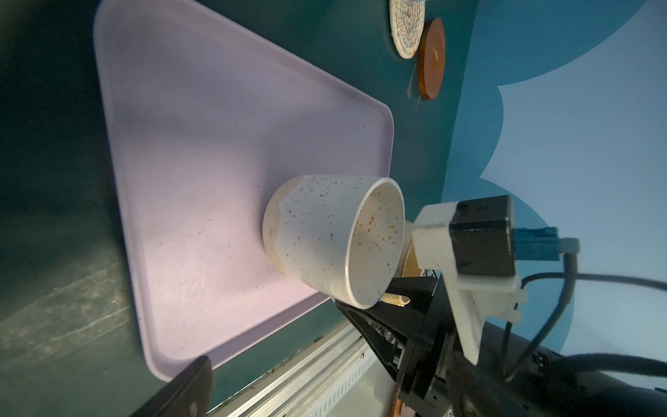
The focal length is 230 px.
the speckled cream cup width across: 11.7 cm
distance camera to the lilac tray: 15.7 cm
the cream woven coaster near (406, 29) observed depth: 31.2 cm
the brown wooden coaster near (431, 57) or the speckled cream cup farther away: the brown wooden coaster
